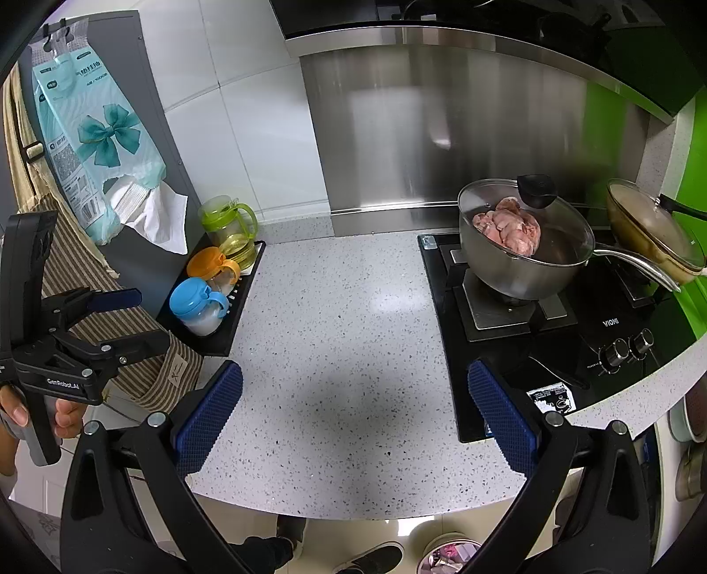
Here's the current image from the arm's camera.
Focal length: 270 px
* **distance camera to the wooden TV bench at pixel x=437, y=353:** Can't see any wooden TV bench
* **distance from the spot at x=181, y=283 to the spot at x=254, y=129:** 322 mm
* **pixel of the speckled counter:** x=345, y=318
